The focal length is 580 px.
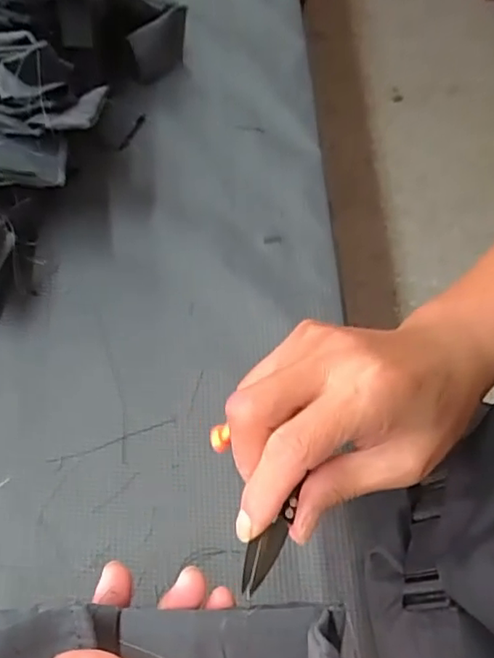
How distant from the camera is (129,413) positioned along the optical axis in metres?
0.363

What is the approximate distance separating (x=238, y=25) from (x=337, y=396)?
18.55 inches

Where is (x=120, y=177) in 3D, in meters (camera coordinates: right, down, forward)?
(-0.099, -0.109, 0.472)

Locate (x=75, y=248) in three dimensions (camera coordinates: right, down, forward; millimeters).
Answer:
(-125, -54, 427)

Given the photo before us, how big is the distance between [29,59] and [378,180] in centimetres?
131.7

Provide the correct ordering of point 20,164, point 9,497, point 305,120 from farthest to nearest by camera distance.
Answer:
point 305,120
point 20,164
point 9,497

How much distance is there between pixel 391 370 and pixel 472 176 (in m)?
1.595

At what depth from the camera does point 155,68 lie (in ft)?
1.699

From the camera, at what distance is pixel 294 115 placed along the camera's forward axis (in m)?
0.530

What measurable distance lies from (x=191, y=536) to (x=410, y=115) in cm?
162.2

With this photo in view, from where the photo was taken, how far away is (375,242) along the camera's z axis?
1.586 meters

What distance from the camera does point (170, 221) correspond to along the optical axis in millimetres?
460

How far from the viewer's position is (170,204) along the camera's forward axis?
0.470m

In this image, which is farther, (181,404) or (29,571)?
(181,404)

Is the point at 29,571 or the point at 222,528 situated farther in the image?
the point at 222,528

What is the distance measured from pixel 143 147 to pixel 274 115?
0.363 ft

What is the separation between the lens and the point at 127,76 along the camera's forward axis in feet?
1.653

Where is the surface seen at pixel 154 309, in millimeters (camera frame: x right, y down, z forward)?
(-65, -11, 406)

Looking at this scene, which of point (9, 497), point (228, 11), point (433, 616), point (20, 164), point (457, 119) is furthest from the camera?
point (457, 119)

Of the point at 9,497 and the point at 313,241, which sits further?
the point at 313,241

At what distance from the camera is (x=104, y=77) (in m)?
0.485

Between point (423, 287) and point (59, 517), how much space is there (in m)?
1.297

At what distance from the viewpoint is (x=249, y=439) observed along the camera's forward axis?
21.3cm
